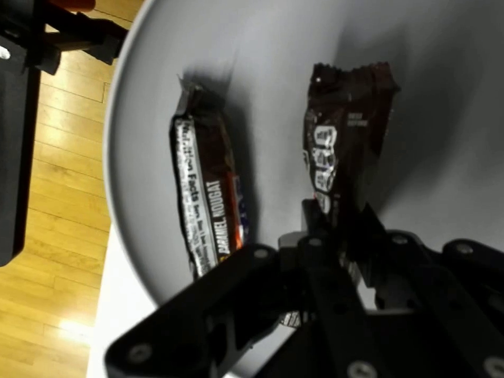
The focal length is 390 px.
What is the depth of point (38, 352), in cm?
152.6
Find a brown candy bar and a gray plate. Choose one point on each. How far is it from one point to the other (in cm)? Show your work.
Brown candy bar: at (214, 224), depth: about 16.6 cm
Gray plate: at (486, 178), depth: about 17.4 cm
Offset in the image plane: about 12.4 cm
Depth offset = 17.4 - 16.6 = 0.8 cm
Total distance = sqrt(offset in the image plane^2 + depth offset^2) = sqrt(12.4^2 + 0.8^2) = 12.4 cm
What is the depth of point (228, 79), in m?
0.167
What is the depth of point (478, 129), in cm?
16.6
